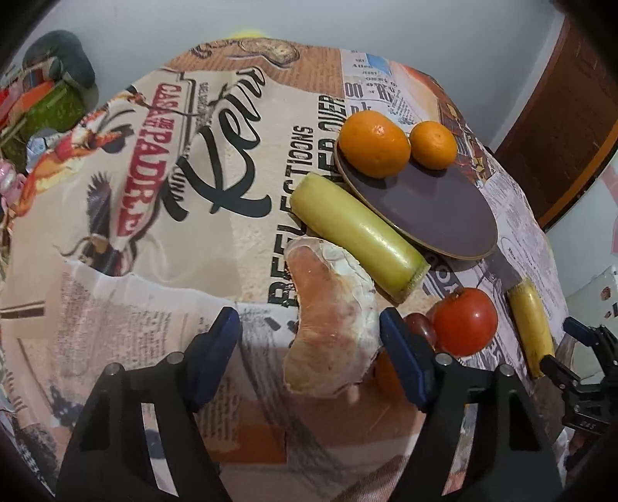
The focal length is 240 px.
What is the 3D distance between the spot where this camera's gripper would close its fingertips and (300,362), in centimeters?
3.2

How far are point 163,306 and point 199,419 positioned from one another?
0.221ft

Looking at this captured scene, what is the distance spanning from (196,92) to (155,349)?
1.051ft

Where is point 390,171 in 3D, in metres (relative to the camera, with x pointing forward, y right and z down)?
(0.189, 0.069, -0.067)

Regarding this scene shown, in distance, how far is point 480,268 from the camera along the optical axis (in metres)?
0.19

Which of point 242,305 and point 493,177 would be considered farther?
point 493,177

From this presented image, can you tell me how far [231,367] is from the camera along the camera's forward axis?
11.6 centimetres

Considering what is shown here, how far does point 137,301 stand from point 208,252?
5.9 centimetres

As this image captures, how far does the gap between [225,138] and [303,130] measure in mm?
90

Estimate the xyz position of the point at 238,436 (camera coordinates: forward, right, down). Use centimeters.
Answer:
(9.2, -3.7, 9.9)

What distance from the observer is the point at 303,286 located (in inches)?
5.61

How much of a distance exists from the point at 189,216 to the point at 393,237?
145 mm

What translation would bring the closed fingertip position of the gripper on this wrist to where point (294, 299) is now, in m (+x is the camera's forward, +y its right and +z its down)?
(0.016, -0.009, -0.003)

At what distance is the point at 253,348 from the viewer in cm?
12.5

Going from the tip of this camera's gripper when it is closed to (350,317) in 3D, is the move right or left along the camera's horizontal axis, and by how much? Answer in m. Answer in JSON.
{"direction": "right", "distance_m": 0.020}

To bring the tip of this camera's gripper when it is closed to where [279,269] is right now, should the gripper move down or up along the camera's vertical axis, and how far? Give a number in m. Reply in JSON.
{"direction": "up", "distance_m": 0.021}

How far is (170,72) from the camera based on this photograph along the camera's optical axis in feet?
0.81

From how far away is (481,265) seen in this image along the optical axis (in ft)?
0.63

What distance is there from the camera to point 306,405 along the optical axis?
0.11 m

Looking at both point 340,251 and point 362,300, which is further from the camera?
point 340,251

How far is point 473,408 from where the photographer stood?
4.37 inches

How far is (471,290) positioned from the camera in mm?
130

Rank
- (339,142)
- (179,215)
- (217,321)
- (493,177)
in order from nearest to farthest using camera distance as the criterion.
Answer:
(217,321)
(179,215)
(339,142)
(493,177)

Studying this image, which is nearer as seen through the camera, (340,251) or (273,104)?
(340,251)

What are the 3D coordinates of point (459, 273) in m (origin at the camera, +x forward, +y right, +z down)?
(0.178, 0.132, 0.021)

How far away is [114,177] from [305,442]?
24.1cm

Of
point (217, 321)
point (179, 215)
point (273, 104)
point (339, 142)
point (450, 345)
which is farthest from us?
point (273, 104)
